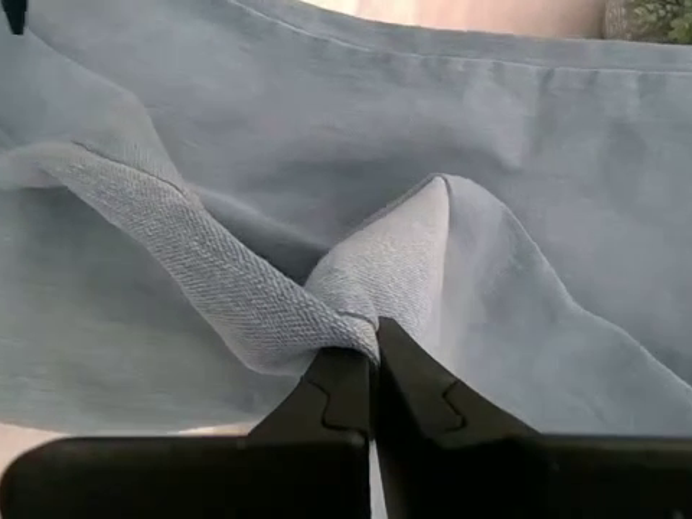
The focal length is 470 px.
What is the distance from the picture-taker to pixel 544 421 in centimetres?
25.6

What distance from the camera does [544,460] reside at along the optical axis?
36 millimetres

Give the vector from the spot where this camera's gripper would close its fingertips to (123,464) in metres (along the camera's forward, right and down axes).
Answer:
(-0.075, -0.022, -0.003)

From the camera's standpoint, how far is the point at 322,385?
7.1cm

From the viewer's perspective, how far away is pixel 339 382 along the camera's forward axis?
0.072m

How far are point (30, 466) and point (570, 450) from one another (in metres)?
0.041

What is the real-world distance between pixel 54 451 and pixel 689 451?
0.048m

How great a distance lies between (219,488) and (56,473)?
0.49 inches

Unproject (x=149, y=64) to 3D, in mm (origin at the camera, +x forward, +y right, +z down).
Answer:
(269, -116, -115)

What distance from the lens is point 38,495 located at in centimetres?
3.5

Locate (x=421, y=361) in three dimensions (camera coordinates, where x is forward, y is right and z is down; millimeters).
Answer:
(81, 13, 18)

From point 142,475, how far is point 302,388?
0.037 meters

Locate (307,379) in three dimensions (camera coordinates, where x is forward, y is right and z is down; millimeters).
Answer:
(73, -6, 19)

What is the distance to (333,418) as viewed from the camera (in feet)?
0.203

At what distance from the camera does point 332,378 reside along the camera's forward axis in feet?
0.242

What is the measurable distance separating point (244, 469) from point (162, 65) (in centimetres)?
28.9

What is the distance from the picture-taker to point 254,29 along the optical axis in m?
0.290

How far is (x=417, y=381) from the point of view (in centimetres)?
7.4
